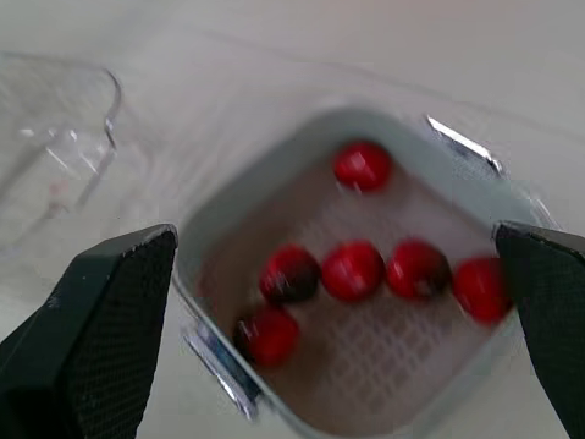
Width of the glossy red cherry at (x=419, y=269) please.
=> Somewhere near 3.0 centimetres.
What distance is the glossy red cherry at (x=419, y=269) from the camera at?
=> Looks like 22.9 centimetres.
